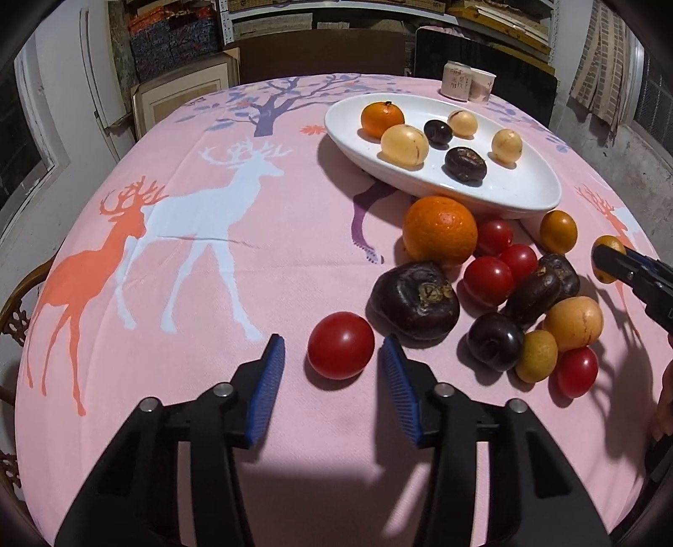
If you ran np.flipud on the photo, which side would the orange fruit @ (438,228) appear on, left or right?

right

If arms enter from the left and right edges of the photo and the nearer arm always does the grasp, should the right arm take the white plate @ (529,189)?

yes

